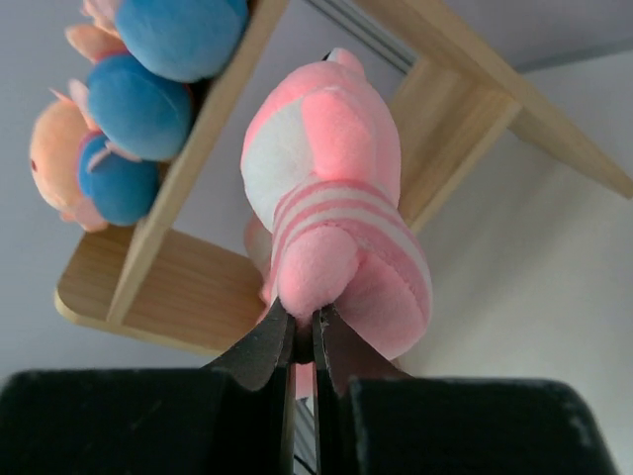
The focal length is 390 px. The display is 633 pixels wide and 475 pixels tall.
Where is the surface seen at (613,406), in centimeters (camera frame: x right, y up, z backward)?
(28.3, -15.8, -36.5)

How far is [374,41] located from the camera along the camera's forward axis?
2.444ft

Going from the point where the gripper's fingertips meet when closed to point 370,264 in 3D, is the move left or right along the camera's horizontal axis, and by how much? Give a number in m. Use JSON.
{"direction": "right", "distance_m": 0.022}

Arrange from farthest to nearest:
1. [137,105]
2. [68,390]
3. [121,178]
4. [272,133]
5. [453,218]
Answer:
[453,218]
[121,178]
[137,105]
[272,133]
[68,390]

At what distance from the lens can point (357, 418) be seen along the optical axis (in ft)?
0.11

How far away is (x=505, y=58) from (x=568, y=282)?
0.41 meters

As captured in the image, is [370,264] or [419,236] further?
[419,236]

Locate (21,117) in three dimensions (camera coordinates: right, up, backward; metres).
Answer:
(-0.466, 0.195, -0.605)

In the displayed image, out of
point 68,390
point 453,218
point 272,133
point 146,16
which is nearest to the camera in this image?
point 68,390

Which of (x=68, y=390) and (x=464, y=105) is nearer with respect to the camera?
(x=68, y=390)

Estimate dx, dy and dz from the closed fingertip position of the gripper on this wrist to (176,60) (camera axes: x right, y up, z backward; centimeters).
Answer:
(-9.0, 14.0, -10.7)

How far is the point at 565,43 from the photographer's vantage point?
0.54 metres

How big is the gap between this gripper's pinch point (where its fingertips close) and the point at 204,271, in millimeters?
399

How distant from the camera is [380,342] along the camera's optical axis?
144 millimetres

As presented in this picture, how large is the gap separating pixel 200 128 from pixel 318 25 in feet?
1.73

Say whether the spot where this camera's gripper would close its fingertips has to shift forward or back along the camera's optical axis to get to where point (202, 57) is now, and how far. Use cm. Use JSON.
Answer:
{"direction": "forward", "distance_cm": 10.9}

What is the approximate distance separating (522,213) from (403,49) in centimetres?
43.2

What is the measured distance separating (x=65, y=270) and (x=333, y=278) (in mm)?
381

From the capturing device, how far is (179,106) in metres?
0.31

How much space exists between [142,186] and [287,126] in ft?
0.83

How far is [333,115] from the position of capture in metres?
0.16

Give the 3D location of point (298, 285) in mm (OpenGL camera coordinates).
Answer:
(-5, -13, -117)

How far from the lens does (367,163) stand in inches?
6.30

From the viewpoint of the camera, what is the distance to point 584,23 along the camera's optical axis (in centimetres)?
49.7

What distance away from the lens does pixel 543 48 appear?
57.6 centimetres

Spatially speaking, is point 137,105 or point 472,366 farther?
point 472,366

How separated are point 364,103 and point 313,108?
23mm
